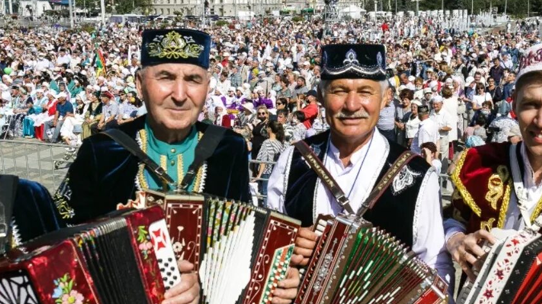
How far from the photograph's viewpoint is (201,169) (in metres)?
3.53

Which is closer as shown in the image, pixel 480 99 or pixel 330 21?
pixel 480 99

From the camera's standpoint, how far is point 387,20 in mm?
76330

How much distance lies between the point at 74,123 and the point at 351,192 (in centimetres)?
1389

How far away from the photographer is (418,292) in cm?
271

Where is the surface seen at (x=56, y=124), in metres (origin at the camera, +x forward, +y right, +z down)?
(17.29, -5.37, -0.68)

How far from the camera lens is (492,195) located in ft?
9.79

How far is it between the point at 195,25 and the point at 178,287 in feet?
204

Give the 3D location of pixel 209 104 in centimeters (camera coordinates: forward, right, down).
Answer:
(1670, -150, -117)

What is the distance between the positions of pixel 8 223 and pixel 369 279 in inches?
56.9

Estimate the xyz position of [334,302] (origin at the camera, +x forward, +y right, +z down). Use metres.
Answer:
(2.84, 0.28, 0.65)

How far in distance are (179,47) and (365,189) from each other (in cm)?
122

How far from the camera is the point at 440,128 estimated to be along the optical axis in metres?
12.4

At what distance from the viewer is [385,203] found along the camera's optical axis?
3.11 meters

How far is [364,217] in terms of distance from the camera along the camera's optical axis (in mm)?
3111

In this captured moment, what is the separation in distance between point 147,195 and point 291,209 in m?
0.72

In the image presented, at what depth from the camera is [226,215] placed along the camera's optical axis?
9.50 ft

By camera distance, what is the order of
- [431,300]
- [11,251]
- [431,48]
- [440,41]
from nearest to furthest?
[11,251]
[431,300]
[431,48]
[440,41]

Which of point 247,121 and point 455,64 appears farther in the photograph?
point 455,64

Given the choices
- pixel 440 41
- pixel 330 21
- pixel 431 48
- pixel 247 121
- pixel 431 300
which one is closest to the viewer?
pixel 431 300

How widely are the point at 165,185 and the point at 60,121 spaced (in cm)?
1461

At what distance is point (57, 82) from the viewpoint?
21391 mm

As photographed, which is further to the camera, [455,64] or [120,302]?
[455,64]
